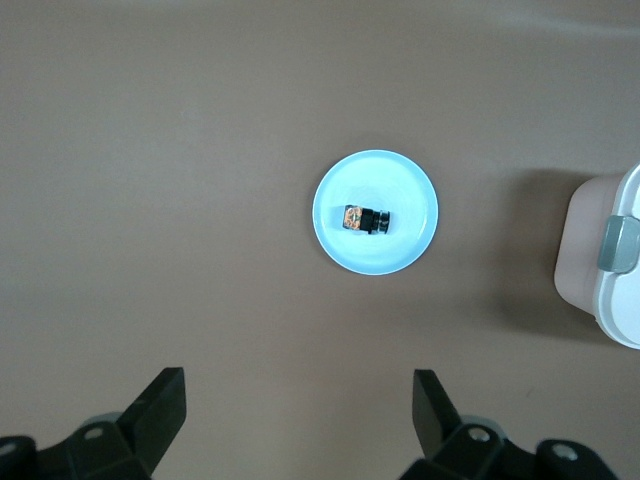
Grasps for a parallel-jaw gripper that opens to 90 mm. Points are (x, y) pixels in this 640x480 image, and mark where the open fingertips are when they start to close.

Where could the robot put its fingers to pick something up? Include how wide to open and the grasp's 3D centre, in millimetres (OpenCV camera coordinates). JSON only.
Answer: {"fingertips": [[362, 238], [368, 202]], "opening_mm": 55, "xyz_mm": [64, -36, 586]}

